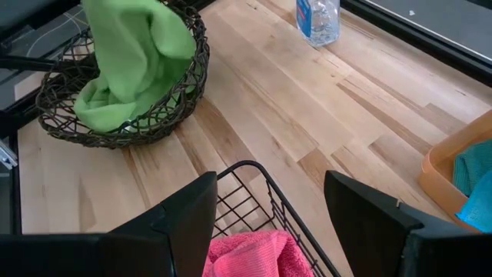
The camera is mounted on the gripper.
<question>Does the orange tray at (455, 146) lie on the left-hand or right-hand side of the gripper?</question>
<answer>Right.</answer>
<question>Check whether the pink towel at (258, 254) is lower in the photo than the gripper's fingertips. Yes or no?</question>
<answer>Yes.</answer>
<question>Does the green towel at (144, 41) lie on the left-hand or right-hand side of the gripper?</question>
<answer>Left.</answer>
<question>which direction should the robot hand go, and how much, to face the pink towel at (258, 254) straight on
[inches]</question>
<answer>Left by 0.2 inches, down by 5.3 inches.</answer>
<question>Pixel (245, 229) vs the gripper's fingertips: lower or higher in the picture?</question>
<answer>Lower.</answer>
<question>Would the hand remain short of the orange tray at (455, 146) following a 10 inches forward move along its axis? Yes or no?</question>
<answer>No.</answer>
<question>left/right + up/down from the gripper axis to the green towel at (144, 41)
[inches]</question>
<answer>Left by 7.1 inches, up by 2.4 inches.</answer>
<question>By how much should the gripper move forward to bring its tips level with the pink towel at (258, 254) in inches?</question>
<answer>3.6 inches.</answer>
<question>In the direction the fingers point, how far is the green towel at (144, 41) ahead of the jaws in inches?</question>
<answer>12.6 inches.</answer>
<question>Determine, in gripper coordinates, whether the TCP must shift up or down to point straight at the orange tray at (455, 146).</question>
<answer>Down.</answer>
